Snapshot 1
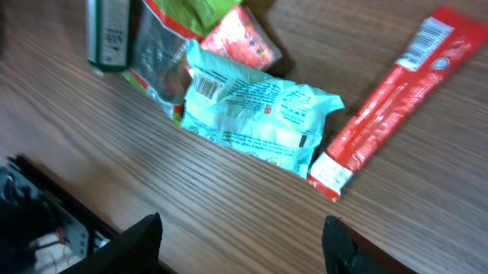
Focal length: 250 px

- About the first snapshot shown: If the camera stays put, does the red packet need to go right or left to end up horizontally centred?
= left
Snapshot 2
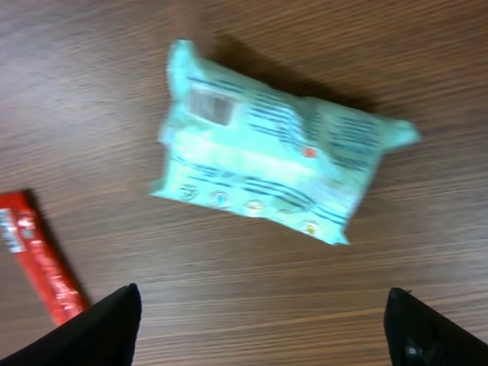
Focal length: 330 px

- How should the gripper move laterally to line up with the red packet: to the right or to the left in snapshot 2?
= left
